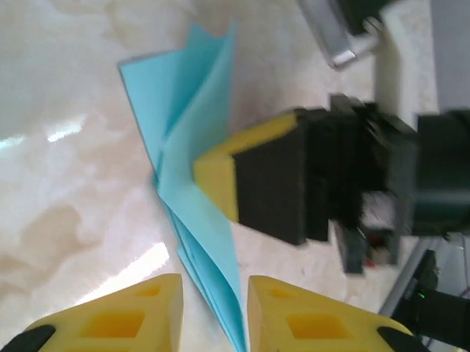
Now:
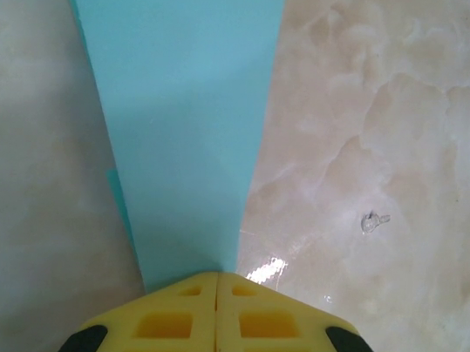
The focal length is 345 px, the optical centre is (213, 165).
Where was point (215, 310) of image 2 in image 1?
on the gripper
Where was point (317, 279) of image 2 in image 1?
[255, 232]
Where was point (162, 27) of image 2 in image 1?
[207, 127]
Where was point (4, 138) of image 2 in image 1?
[149, 177]
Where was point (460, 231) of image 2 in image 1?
hidden
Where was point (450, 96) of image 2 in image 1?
hidden
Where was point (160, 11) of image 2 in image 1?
[206, 121]
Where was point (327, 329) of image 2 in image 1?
on the gripper
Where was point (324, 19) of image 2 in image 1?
[259, 111]
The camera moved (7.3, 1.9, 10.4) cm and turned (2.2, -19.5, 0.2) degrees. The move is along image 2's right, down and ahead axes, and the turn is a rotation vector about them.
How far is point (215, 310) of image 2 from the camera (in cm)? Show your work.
In image 1: it moves with the camera, so can't triangulate
Estimated depth ≈ 6.9 cm
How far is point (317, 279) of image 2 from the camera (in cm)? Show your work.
In image 1: (255, 232)
Lens distortion: small
Corrected for the turn = (255, 232) rotated by (-2.2, 19.5, -0.2) degrees = (386, 254)
Parallax in x = 386 − 317 = 69 px
Pixels from centre = 386 − 213 = 173 px
Depth = (focal length × move right − pixels from centre × move ahead) / parallax = (345 × 7.3 − 173 × 10.4) / 69 = (2518.5 − 1799.2) / 69 = 719.3 / 69 = 10.4 cm
